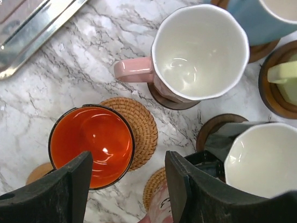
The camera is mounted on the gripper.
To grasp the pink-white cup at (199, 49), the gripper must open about 3.0 inches.
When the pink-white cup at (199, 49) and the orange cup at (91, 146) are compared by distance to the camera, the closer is the pink-white cup.
